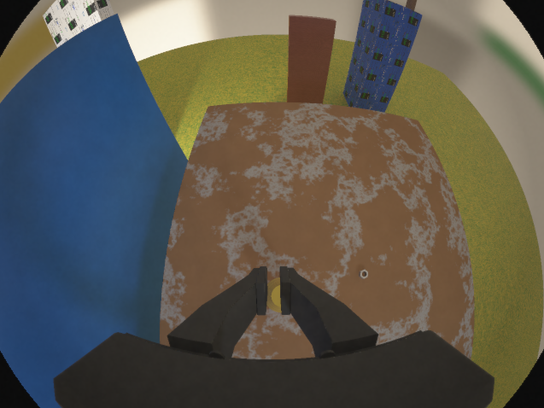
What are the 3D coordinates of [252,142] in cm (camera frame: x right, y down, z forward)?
(-5.9, -18.4, 55.8)

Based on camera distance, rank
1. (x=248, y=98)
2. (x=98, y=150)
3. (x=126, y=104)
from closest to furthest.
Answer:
1. (x=98, y=150)
2. (x=126, y=104)
3. (x=248, y=98)

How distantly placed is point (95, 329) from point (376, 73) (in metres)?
2.126

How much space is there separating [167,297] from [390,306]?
1.720ft

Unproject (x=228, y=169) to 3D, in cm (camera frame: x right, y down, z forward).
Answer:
(-12.1, -9.6, 51.7)

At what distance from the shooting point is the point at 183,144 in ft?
4.873

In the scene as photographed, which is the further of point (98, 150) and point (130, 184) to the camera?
point (130, 184)

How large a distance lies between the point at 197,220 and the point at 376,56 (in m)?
1.619

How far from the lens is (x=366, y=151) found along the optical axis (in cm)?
53.9

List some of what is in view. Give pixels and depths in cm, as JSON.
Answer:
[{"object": "nut", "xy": [360, 274], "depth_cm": 37.6}]

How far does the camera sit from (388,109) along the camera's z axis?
169.2 cm

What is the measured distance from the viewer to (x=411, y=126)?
1.991 feet

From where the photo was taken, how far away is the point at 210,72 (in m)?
2.096

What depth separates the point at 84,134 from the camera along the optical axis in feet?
1.001

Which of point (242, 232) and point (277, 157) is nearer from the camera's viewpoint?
point (242, 232)

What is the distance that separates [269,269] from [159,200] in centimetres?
59.5

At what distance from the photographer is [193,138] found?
1.510 meters

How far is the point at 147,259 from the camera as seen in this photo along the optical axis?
0.617 metres
